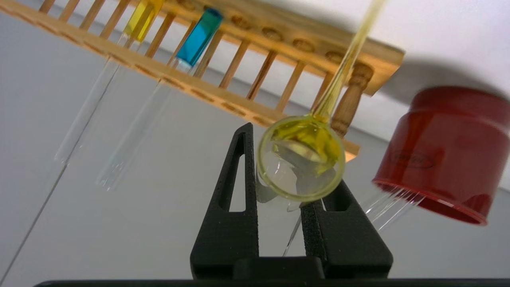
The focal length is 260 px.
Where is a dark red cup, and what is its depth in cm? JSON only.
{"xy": [443, 162], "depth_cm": 18.3}
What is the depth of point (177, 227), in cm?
41.6
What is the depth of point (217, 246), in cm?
7.2
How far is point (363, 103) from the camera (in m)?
0.307
